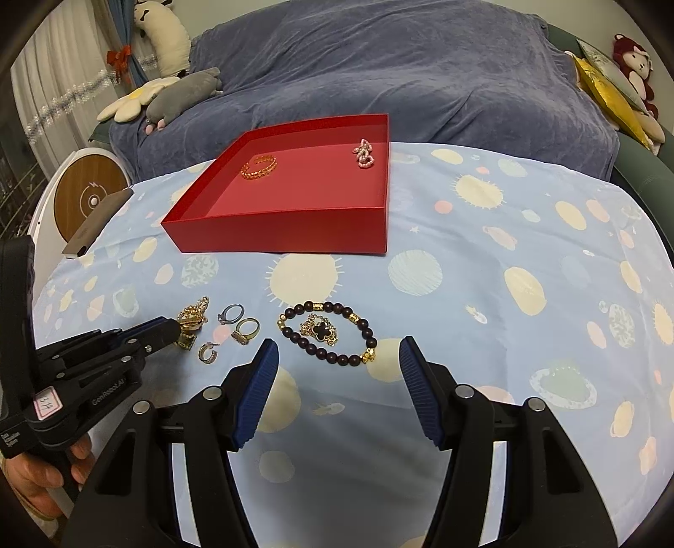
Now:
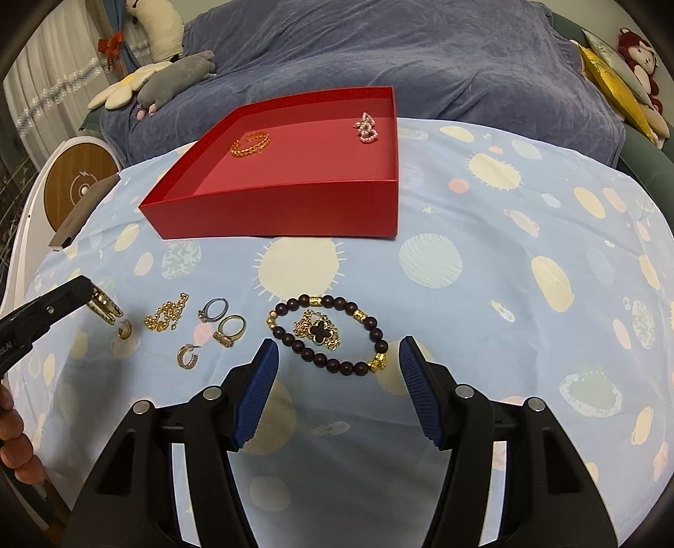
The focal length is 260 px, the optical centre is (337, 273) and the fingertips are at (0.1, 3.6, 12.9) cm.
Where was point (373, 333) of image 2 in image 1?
[365, 332]
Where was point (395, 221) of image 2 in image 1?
[385, 240]
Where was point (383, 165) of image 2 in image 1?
[378, 189]
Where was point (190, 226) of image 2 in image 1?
[207, 242]
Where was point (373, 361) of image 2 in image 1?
[364, 354]
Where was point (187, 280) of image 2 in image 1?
[205, 289]
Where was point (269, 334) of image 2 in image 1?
[278, 333]
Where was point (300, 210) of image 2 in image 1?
[305, 231]
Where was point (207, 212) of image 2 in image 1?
[222, 230]
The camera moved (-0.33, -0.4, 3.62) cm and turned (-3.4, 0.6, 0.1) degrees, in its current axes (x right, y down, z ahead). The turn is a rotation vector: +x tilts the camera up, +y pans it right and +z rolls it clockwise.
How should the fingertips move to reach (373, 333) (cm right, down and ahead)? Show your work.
Same point in image 1: (365, 332)
Lens distortion: small
With the camera's turn undone = (365, 332) rotated by (3.4, -0.6, -0.1) degrees = (362, 316)
Parallax in y = 316 - 333 = -17 px
Pixels from centre = 316 - 273 = 43 px
Depth = (focal length · move down - pixels from centre · move ahead) / parallax = (260 · (-0.4) - 43 · 3.62) / (-17) = (-104 - 155.66) / (-17) = -259.66 / (-17) = 15.3 cm
Right of the camera = (x - centre x) · depth / focal length = (373 - 337) · 15.3 / 260 = 2.1 cm
Down from the camera = (y - centre y) · depth / focal length = (333 - 273) · 15.3 / 260 = 3.5 cm
Offset = (right, down, depth) - fingertips = (2.1, 3.5, 15.3) - (0.1, 3.6, 12.9) = (2.0, -0.1, 2.4) cm
Would the fingertips close on that exact spot? no
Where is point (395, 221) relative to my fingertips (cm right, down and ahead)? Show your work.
Same point in image 1: (385, 240)
Lens distortion: too large to triangulate
Depth ≈ 17.1 cm
Right of the camera ≈ 4.0 cm
Down from the camera ≈ -3.6 cm
Offset = (right, down, depth) - fingertips = (4.0, -3.6, 17.1) - (0.1, 3.6, 12.9) = (3.9, -7.2, 4.2) cm
Would the fingertips close on that exact spot? no
